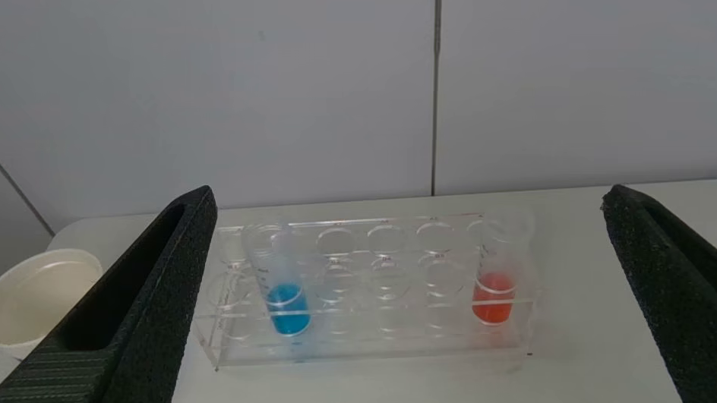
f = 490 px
### Give me the depth of the point at (589, 375).
(a) 63.2 centimeters
(b) 35.6 centimeters
b

### Give me the depth of the point at (120, 185).
(a) 50.2 centimeters
(b) 83.1 centimeters
a

### Give me the depth of the point at (139, 75).
(a) 41.1 centimeters
(b) 23.3 centimeters
(c) 128.0 centimeters
(d) 72.5 centimeters
a

### Give me the depth of the point at (326, 146).
(a) 75.8 centimeters
(b) 46.5 centimeters
(c) 17.5 centimeters
(d) 28.5 centimeters
b

### Give me the depth of the point at (573, 54).
(a) 21.0 centimeters
(b) 40.2 centimeters
b

### Give me the depth of the point at (311, 165).
(a) 150.1 centimeters
(b) 47.9 centimeters
(c) 27.1 centimeters
(d) 84.8 centimeters
b

### The point at (640, 146) is less than 90 centimeters from camera, true?
(a) Yes
(b) No
a

